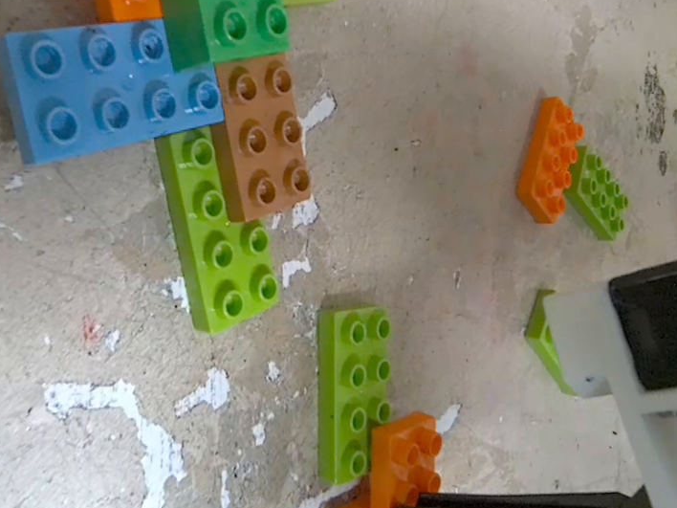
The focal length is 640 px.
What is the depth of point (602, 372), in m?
0.188
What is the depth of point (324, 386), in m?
0.257
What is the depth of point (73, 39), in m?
0.173
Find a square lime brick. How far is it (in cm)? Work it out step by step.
Location: (355, 333)
Edge pixels: (354, 309), (355, 479)
Apparent size = sqrt((355 - 354)**2 + (479 - 309)**2) = 170 px
True size ~ 6.6 cm
Depth = focal length * true size / apparent size = 640 * 6.6 / 170 = 24.8 cm
